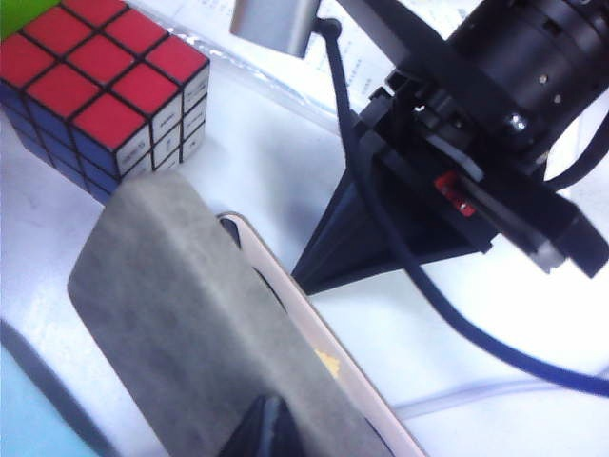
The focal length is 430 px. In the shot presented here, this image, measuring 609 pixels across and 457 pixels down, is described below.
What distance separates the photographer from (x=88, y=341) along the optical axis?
0.17m

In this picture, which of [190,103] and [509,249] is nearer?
[190,103]

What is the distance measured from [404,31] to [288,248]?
0.11 metres

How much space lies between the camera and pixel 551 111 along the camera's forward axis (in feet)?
0.47

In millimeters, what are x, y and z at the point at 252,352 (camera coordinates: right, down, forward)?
(-13, 26, 93)

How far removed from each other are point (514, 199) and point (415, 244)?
0.06 m

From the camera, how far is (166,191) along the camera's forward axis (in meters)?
0.10

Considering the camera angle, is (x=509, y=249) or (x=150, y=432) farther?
(x=509, y=249)

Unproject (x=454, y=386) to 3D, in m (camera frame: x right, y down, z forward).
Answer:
(0.069, 0.076, 0.211)

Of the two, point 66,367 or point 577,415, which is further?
point 577,415

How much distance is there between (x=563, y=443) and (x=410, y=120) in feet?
0.59

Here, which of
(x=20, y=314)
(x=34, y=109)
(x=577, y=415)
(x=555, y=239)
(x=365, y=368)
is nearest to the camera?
(x=555, y=239)

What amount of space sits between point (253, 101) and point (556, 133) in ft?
0.49

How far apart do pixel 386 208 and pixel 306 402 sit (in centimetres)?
9.3

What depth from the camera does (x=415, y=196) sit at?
0.515 feet

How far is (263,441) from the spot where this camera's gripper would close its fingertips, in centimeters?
1.6

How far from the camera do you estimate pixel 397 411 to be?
0.20m

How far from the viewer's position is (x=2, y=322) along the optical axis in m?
0.17

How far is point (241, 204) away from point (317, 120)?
69mm

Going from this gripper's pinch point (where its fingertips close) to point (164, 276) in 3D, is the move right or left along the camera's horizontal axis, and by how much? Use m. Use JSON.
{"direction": "left", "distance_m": 0.026}

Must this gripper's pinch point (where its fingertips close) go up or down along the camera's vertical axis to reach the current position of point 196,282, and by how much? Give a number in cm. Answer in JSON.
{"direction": "up", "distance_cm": 2.6}

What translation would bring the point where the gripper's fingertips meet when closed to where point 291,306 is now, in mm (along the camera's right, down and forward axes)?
(1, -6, 82)

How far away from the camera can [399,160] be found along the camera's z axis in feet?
0.47

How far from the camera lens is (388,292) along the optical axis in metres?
0.22

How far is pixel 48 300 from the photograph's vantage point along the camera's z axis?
0.574 ft

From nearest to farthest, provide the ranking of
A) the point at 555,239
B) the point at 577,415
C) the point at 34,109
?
1. the point at 555,239
2. the point at 34,109
3. the point at 577,415

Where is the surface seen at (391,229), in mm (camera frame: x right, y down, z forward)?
(30, 0, 163)
